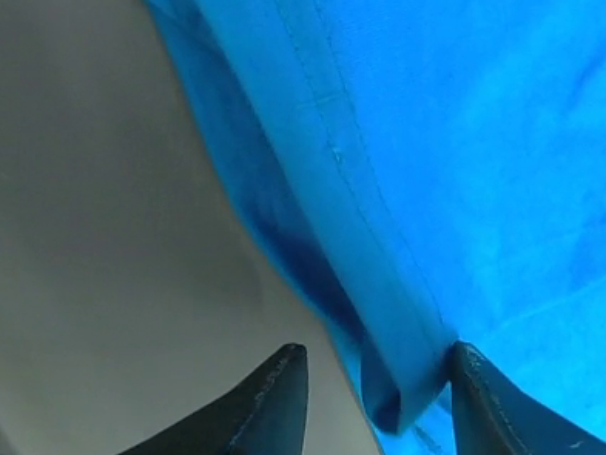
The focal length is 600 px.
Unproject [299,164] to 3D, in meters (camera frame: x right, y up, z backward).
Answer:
(0.000, 0.012, -0.123)

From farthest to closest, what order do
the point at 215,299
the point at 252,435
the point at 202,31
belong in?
the point at 215,299 → the point at 202,31 → the point at 252,435

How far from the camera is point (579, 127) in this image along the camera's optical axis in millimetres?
138

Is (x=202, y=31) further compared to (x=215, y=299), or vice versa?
(x=215, y=299)

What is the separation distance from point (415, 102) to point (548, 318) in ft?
0.235

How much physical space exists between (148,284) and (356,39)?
7.7 cm

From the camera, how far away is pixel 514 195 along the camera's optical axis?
0.473 feet

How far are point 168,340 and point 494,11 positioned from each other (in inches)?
4.40

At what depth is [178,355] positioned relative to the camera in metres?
0.162

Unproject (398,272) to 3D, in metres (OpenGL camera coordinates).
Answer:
(0.022, -0.011, -0.140)

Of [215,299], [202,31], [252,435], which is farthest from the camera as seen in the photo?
[215,299]

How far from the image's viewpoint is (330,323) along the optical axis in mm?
156

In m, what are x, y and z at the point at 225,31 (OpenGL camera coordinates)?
(-0.014, 0.035, -0.114)

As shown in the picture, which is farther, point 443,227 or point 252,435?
point 443,227

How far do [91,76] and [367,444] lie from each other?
123 mm

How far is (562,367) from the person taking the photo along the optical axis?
16.5cm

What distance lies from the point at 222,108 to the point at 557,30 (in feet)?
0.246

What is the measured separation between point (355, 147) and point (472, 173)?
0.098 ft

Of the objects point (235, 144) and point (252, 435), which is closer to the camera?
point (252, 435)

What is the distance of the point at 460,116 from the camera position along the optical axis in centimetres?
13.7

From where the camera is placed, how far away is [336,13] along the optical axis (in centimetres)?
12.8

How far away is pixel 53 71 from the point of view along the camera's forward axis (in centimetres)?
13.5

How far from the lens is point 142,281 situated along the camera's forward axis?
154 millimetres
